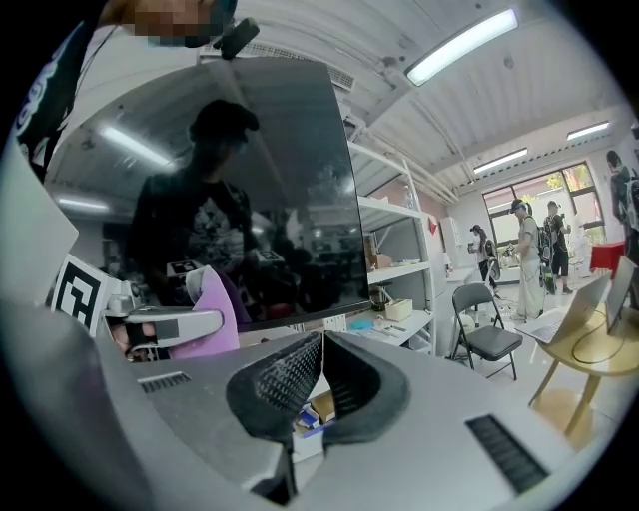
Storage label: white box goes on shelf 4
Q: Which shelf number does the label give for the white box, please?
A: Shelf 4
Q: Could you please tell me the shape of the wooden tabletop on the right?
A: Round
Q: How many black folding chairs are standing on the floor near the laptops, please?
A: There is one black folding chair.
Q: What is the distance between the camera and the spot at [226, 321]?
A: About 6.1 inches.
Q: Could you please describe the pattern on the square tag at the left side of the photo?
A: Black and white blocky pattern
Q: distance between the TV screen at [281, 179] and the spot at [226, 321]?
A: About 8.5 inches.
